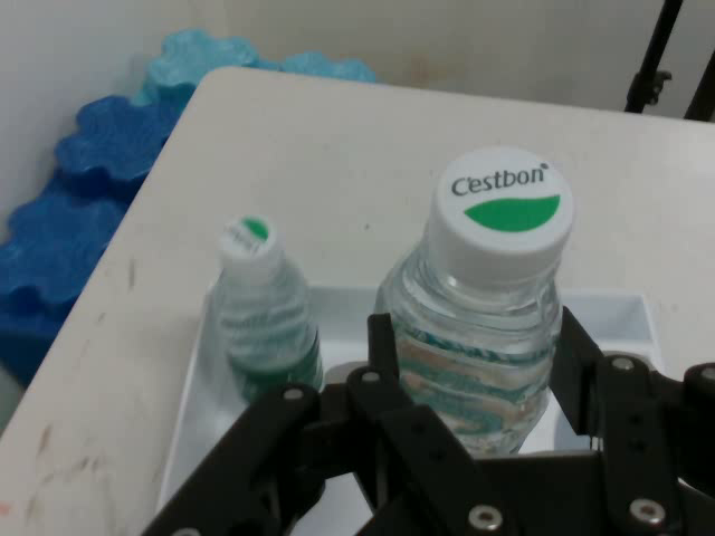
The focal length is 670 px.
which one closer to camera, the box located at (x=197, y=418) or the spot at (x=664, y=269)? the box located at (x=197, y=418)
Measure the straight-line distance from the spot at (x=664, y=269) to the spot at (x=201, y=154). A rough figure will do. 429 mm
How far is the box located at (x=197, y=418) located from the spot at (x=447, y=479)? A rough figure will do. 366 mm
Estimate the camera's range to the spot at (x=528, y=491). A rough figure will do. 110 mm
